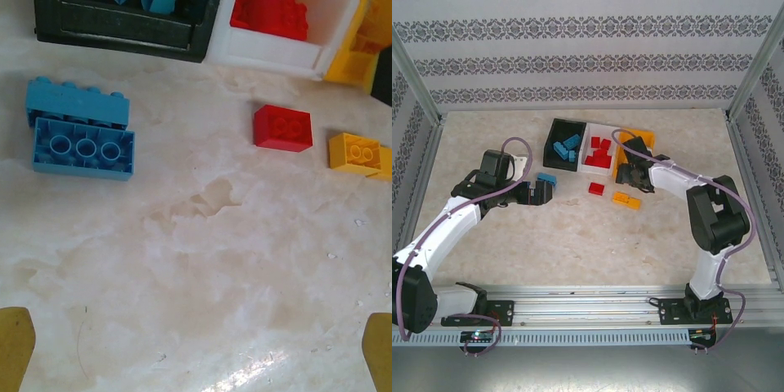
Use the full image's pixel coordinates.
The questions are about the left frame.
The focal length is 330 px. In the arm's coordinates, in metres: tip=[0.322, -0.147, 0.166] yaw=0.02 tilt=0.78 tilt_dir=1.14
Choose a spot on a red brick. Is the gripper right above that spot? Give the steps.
Red brick: at (283, 128)
Where the gripper would land: (110, 300)
Gap right in the image ≈ 0.133 m
Gap up in the image ≈ 0.144 m
Image right, in the arm's axes = (cos(yaw), sin(yaw)) = (cos(0.02), sin(0.02)) = (1.000, 0.020)
Image up, in the arm's axes = (-sin(yaw), cos(yaw)) = (-0.020, 1.000)
Move = gap right * image right + gap up * image up = 0.133 * (1.000, 0.020) + 0.144 * (-0.020, 1.000) = (0.130, 0.147) m
Target = tip + move = (0.322, -0.147) + (0.130, 0.147) = (0.452, 0.000) m
Distance to move = sqrt(0.130^2 + 0.147^2) = 0.196 m
Lined up (within 0.02 m)? 0.196 >= 0.02, so no
